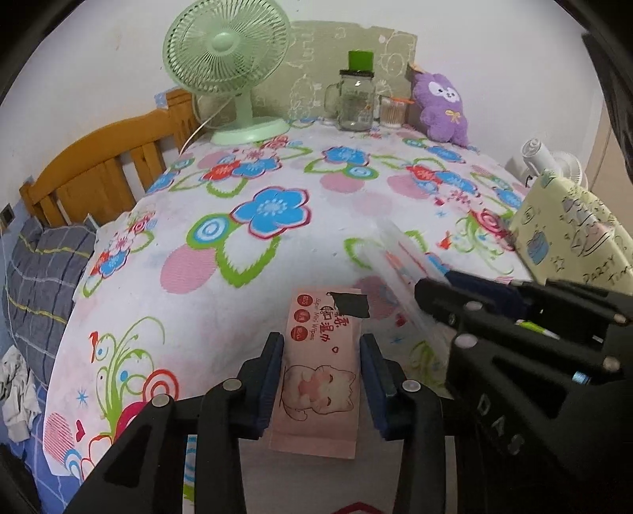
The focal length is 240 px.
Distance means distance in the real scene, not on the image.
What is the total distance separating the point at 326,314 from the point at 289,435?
65 millimetres

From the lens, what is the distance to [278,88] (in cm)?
46.0

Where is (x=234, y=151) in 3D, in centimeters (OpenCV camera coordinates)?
(-14.9, -22.0, 37.1)

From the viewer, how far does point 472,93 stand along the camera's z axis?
1.488 feet

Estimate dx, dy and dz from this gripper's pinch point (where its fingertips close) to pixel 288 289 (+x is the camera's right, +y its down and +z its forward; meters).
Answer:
(-0.022, -0.026, 0.043)

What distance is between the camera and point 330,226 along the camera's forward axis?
22.2cm

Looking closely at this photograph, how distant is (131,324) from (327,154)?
1.125 feet

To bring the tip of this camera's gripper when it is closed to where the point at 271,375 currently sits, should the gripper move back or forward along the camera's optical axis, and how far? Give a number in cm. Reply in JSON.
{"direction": "back", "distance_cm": 4.2}

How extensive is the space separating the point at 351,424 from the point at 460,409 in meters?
0.05

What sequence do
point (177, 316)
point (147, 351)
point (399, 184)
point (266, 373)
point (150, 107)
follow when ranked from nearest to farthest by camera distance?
point (266, 373)
point (147, 351)
point (177, 316)
point (399, 184)
point (150, 107)

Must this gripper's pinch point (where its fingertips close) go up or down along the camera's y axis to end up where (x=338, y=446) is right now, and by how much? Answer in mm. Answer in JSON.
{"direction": "down", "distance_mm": 42}

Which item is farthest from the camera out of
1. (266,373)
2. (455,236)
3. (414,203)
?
(414,203)

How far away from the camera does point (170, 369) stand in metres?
0.13

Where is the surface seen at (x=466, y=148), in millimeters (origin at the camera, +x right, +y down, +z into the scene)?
(350, -304, 444)

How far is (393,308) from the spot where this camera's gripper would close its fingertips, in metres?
0.06

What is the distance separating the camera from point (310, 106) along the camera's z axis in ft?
1.66

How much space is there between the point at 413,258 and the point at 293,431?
0.12 meters

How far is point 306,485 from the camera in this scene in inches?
3.52

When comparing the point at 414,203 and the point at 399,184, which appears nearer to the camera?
the point at 414,203

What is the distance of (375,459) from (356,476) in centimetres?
1.4

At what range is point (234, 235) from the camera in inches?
8.43

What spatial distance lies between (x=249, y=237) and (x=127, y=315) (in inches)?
5.11

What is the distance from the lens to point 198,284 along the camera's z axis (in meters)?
0.18

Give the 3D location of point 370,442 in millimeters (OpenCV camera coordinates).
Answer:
(27, 88, 105)

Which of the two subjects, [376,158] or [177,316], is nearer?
[177,316]

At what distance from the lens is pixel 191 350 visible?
0.457 ft
